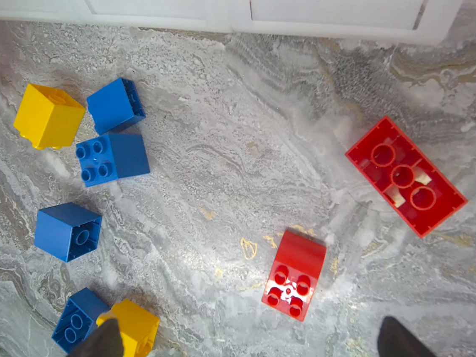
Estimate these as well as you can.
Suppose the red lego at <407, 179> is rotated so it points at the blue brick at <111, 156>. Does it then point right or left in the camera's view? left
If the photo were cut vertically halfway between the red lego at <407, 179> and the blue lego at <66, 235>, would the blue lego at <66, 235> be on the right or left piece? left
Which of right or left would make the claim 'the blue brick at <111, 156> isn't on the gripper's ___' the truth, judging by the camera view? right
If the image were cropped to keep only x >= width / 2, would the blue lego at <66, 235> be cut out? yes
